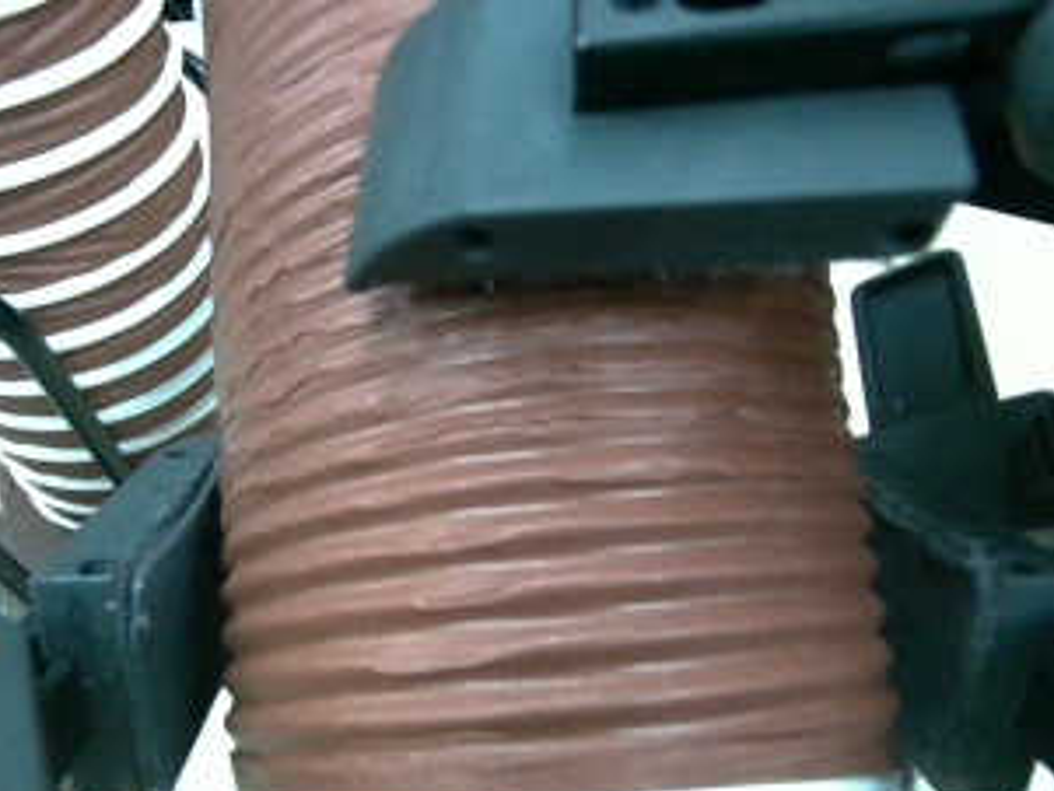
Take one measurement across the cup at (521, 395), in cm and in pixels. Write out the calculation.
True span: about 5.6 cm
Opposite edges: (223, 408), (835, 383)
Span in pixels = sqrt((835 - 223)^2 + (408 - 383)^2) = 613 px
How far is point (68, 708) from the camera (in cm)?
6.6
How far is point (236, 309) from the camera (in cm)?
7.2
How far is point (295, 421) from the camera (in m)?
0.064
